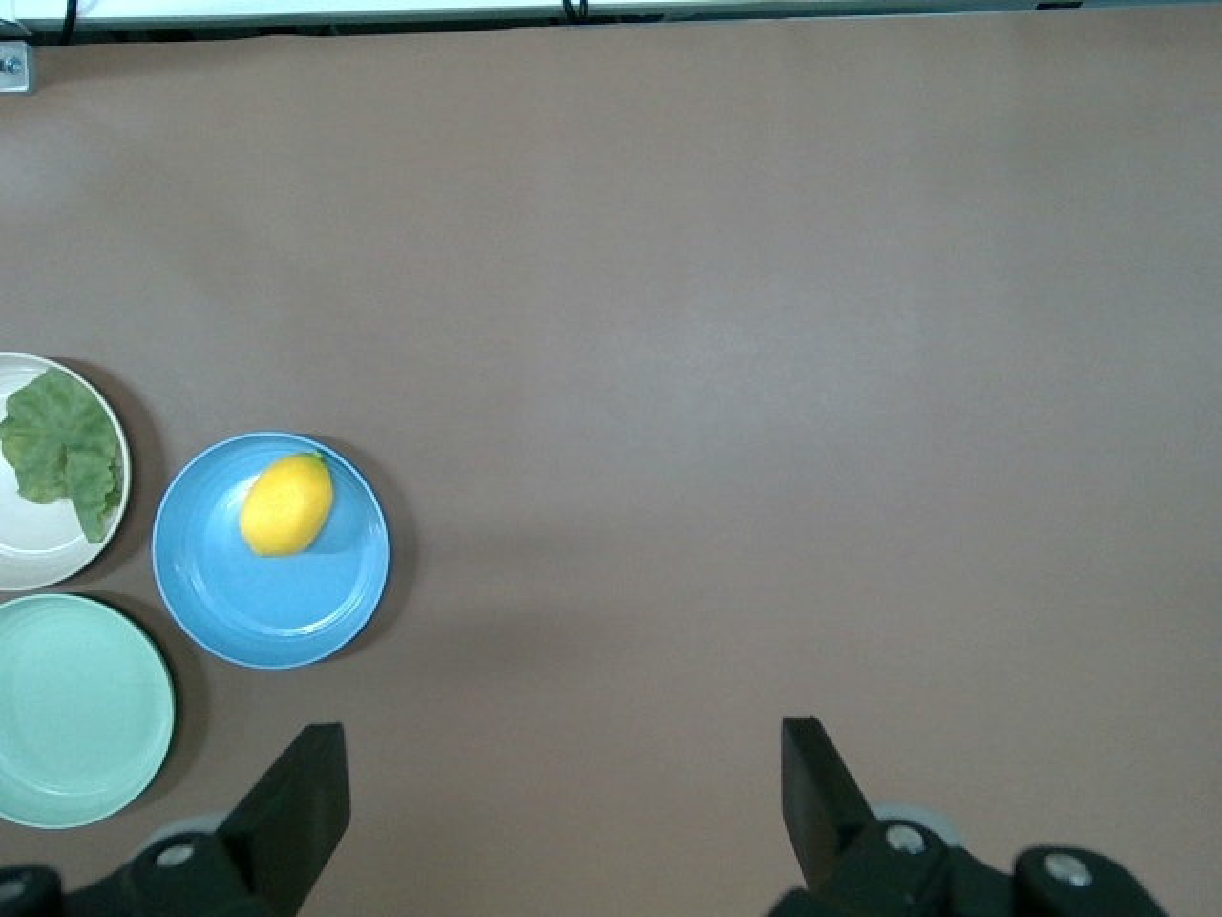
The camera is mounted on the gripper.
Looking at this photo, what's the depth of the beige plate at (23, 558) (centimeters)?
62.2 centimeters
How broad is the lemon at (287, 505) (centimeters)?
6.1 centimeters
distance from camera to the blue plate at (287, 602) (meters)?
0.627 meters
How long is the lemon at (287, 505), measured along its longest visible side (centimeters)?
8.9 centimeters
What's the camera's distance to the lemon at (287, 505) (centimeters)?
57.3 centimeters
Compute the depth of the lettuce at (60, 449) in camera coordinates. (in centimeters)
62.1 centimeters
